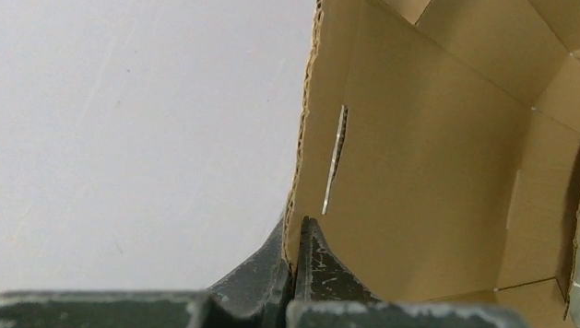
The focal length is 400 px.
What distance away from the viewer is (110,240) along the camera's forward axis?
0.512 m

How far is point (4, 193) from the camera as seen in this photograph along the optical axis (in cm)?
43.4

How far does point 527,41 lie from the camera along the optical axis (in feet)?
0.950

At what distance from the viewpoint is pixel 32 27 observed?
1.327 ft

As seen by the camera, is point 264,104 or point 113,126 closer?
point 113,126

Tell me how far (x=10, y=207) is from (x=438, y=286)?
439 mm

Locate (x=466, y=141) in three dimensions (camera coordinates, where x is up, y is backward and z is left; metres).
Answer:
(0.017, -0.284, -0.129)

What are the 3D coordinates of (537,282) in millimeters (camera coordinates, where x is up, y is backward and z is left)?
(-108, -342, -226)

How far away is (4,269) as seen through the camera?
0.456 m

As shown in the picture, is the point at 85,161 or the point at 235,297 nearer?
the point at 235,297

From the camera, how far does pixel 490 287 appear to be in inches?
13.56

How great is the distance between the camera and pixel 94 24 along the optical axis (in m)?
0.429

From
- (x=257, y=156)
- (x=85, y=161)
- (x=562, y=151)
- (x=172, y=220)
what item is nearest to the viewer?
(x=562, y=151)

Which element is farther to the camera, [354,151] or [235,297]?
[354,151]

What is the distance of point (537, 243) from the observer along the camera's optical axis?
0.347 metres

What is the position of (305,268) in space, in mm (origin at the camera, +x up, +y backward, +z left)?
(-25, -93, -4)

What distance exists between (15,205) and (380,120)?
1.367ft

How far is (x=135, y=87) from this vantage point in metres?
0.470

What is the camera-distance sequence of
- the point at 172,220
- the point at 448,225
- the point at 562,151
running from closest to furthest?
the point at 448,225 → the point at 562,151 → the point at 172,220

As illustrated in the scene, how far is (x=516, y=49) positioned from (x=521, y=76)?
33mm

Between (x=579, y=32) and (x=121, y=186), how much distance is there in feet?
1.626

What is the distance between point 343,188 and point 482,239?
18.8 cm

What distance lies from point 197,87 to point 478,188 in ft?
1.153
